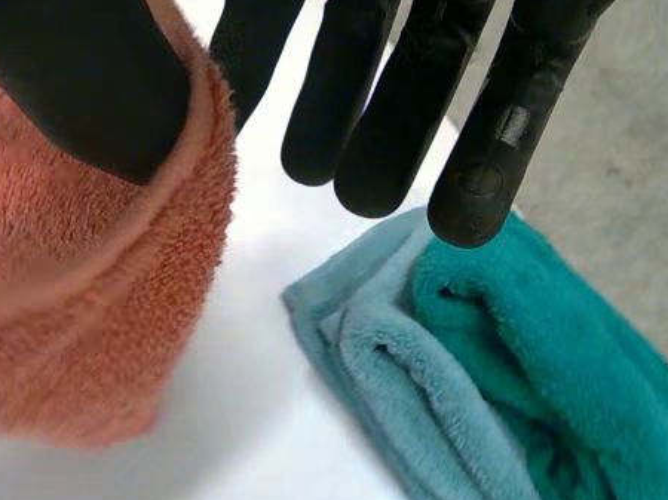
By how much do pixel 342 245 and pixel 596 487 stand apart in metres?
0.213

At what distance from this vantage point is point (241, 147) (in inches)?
16.10

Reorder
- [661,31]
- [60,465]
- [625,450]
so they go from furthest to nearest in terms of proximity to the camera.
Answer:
[661,31] → [625,450] → [60,465]

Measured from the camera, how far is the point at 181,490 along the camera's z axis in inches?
10.05

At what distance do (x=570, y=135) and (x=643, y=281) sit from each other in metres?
0.176

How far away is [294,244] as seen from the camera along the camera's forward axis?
39.1 cm

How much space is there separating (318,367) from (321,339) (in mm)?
17

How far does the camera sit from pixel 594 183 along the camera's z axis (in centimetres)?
65.5

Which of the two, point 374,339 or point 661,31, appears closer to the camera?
point 374,339

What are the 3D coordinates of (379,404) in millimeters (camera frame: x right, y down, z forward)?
(23, 79, 305)

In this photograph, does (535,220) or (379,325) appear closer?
(379,325)

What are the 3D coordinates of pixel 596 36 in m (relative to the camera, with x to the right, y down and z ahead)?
(0.268, -0.220, 0.611)

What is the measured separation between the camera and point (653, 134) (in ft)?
2.007

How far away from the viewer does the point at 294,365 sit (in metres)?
0.335

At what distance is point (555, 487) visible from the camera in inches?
12.10

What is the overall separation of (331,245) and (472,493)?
18.2cm

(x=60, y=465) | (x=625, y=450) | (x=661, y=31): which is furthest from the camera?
(x=661, y=31)

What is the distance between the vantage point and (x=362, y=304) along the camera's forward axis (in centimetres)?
31.1

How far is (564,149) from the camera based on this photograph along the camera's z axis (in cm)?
66.0

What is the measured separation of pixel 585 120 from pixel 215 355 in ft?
1.671

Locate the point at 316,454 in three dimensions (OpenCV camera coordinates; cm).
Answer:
(-0.9, 10.8, 31.4)

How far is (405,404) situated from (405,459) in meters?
0.035
